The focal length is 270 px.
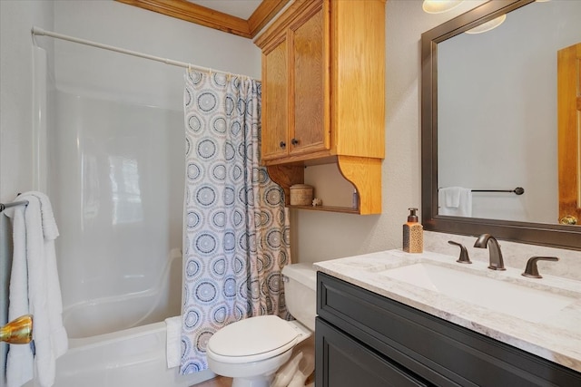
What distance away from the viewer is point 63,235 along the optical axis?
193cm

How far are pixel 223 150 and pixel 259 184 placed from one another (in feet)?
1.06

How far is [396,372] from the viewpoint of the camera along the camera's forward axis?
73cm

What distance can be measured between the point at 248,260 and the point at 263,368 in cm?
70

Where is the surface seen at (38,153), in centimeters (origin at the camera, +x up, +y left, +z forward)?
(20, 126, 137)

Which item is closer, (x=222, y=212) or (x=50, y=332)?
(x=50, y=332)

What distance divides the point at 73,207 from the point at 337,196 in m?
1.88

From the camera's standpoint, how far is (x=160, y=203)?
226cm

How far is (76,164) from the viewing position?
6.49ft

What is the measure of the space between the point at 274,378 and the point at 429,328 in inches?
45.1

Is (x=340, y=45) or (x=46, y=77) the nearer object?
(x=340, y=45)

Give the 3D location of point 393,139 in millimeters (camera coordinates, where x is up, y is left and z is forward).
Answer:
(269, -509, 1350)

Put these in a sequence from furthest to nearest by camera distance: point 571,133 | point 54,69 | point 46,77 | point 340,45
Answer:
point 54,69
point 46,77
point 340,45
point 571,133

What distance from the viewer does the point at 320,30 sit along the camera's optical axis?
1.29 meters

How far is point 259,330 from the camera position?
145 cm

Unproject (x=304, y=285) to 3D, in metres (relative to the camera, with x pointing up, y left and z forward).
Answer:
(-0.51, -0.08, 1.51)

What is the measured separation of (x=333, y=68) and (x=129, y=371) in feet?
6.23

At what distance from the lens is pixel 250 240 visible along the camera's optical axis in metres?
1.82

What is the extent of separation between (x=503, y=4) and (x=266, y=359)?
1.71 meters

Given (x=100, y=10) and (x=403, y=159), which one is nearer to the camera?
(x=403, y=159)

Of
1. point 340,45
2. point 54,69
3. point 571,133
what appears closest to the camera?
point 571,133

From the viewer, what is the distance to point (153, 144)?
2.23 m

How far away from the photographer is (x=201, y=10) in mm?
2209
